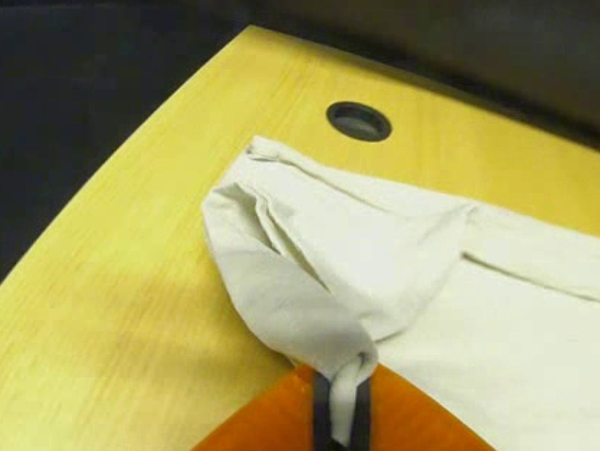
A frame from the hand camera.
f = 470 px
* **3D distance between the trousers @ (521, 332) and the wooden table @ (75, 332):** 22.0 cm.
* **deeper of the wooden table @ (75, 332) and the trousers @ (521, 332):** The trousers.
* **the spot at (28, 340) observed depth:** 17.6 cm.
